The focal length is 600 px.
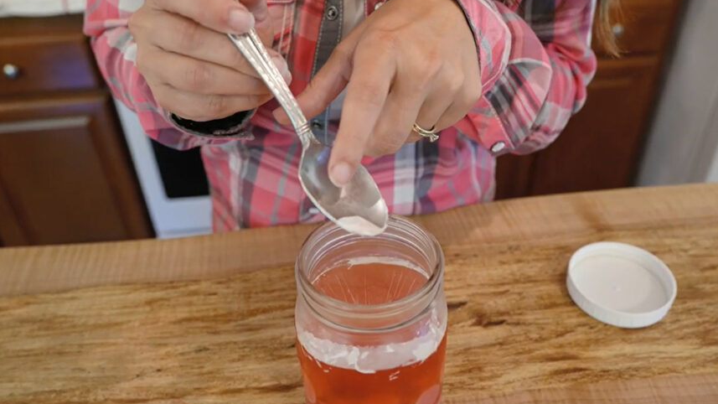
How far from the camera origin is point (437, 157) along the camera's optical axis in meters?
0.78

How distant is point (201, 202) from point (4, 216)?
49 centimetres

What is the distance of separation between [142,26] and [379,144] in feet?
0.65

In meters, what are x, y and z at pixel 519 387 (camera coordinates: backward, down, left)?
(-0.50, 0.16, -0.13)

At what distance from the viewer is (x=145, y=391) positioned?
0.51 meters

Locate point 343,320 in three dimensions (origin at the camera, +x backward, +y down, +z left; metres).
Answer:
(-0.40, 0.08, 0.01)

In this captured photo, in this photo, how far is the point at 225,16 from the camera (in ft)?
1.26

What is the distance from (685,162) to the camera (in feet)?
5.02

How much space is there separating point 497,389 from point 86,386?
0.35 m

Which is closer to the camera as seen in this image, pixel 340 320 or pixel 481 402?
pixel 340 320

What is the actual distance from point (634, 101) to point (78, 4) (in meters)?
1.29

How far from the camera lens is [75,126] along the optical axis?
1.35m

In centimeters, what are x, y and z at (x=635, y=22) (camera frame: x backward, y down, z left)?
(-136, -41, -63)

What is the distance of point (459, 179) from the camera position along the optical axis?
81 cm

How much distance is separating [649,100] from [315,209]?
1128mm

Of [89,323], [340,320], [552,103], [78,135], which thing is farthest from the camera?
[78,135]

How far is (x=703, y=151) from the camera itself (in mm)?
1468

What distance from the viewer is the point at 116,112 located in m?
1.36

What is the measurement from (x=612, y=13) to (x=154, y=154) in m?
1.07

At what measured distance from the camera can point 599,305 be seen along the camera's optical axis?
55 cm

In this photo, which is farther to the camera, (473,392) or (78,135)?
(78,135)

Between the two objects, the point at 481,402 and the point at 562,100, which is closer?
the point at 481,402

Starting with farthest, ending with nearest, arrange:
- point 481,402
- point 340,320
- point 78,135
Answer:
point 78,135
point 481,402
point 340,320
